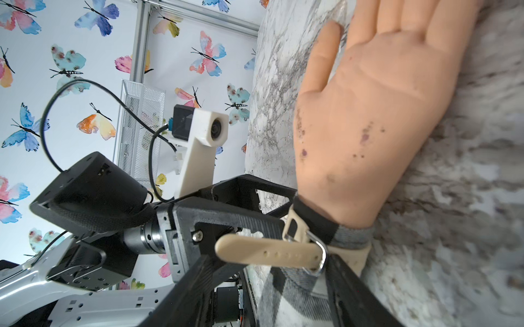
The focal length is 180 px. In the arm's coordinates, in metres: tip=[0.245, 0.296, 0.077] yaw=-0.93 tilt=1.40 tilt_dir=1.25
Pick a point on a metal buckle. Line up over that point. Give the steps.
Metal buckle: at (324, 251)
Spot straight below the gripper: (376, 267)
Error right in the picture ~ 0.017 m, after correcting for the viewing angle (in raw pixels, the point is left of the landing spot)
Error up in the picture ~ 0.006 m
Picture right, in the arm's axes = (cos(yaw), sin(yaw)) = (cos(-0.93), sin(-0.93)) = (0.598, -0.802)
Picture up, in the arm's axes = (-sin(yaw), cos(yaw)) = (0.802, 0.598)
Move = error right * picture right + error up * picture up = 0.017 * (0.598, -0.802) + 0.006 * (0.802, 0.598) = (0.015, -0.010) m
Goal = tip + move = (0.245, 0.296) + (0.015, -0.010) = (0.260, 0.286) m
Distance to move = sqrt(0.015**2 + (-0.010)**2) = 0.018 m
Lined up to begin with (within 0.02 m)? 0.018 < 0.02, so yes
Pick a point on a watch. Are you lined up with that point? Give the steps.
Watch: at (269, 251)
Spot straight below the gripper: (376, 267)
Error right in the picture ~ 0.018 m, after correcting for the viewing angle (in raw pixels, the point is left of the landing spot)
Error up in the picture ~ 0.005 m
Picture right, in the arm's axes = (cos(yaw), sin(yaw)) = (cos(-0.93), sin(-0.93)) = (0.598, -0.802)
Picture up, in the arm's axes = (-sin(yaw), cos(yaw)) = (0.802, 0.598)
Move = error right * picture right + error up * picture up = 0.018 * (0.598, -0.802) + 0.005 * (0.802, 0.598) = (0.015, -0.011) m
Goal = tip + move = (0.245, 0.296) + (0.015, -0.011) = (0.260, 0.285) m
Distance to move = sqrt(0.015**2 + (-0.011)**2) = 0.019 m
Lined up (within 0.02 m)? 0.019 < 0.02, so yes
